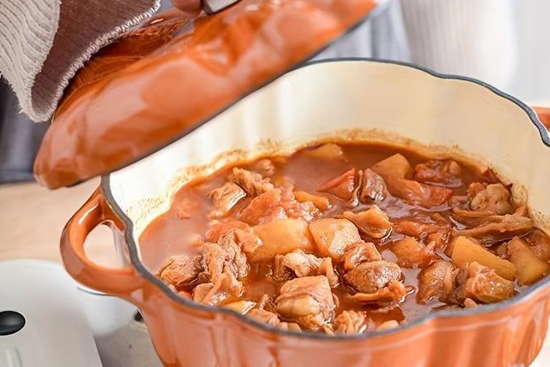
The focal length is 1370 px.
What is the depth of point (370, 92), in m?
0.853
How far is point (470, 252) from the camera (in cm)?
73.6
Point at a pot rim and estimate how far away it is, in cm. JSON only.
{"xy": [425, 318], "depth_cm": 62.0}
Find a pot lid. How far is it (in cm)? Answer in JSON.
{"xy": [245, 32], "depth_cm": 62.5}
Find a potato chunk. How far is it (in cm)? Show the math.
Position in the image: (481, 257)
Edges: (453, 246), (516, 272)
Size in pixels = √((516 - 453)² + (272 - 246)²) = 68 px
Actual size ≈ 3.7 cm
Depth = focal length × actual size / size in pixels = 1370 × 3.7 / 68 = 74.5 cm
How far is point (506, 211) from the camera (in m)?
0.786
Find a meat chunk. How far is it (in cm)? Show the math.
Position in the image: (498, 228)
Edges: (458, 235), (532, 222)
Size in pixels = √((532 - 458)² + (235 - 222)²) = 75 px
Actual size ≈ 4.2 cm
Depth = focal length × actual size / size in pixels = 1370 × 4.2 / 75 = 76.7 cm
